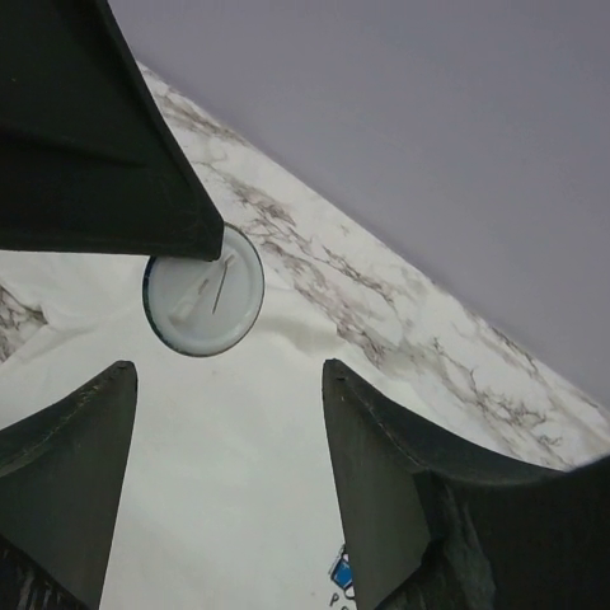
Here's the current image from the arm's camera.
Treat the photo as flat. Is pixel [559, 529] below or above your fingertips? Below
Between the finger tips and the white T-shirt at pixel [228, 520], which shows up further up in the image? The finger tips
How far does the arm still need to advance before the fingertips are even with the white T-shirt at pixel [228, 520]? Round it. About 0.04 m
